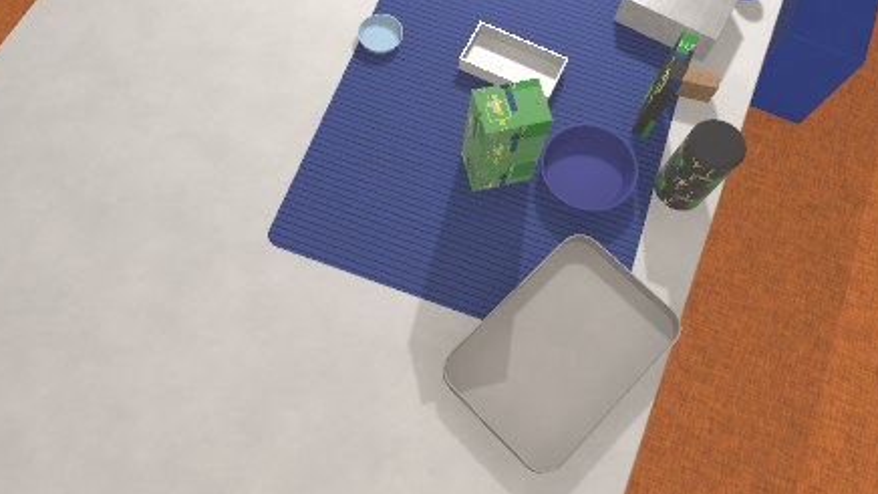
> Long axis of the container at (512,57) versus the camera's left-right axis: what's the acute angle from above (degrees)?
26°
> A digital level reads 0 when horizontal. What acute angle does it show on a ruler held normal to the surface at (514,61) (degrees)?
89°
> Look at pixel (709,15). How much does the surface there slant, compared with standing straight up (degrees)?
90°
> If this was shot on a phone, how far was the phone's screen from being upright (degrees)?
70°
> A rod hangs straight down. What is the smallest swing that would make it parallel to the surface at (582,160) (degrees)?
90°
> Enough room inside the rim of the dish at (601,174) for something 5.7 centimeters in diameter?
yes
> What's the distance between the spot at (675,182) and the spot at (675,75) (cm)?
12.6 centimeters
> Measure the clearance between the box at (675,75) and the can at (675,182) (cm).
4.9 centimeters
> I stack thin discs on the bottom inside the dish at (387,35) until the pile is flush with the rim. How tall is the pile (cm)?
1.1 centimeters
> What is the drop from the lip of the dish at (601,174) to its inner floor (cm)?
2.4 centimeters
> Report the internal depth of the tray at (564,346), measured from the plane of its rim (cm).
1.9 centimeters
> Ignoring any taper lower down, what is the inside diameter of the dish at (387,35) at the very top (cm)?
6.1 centimeters
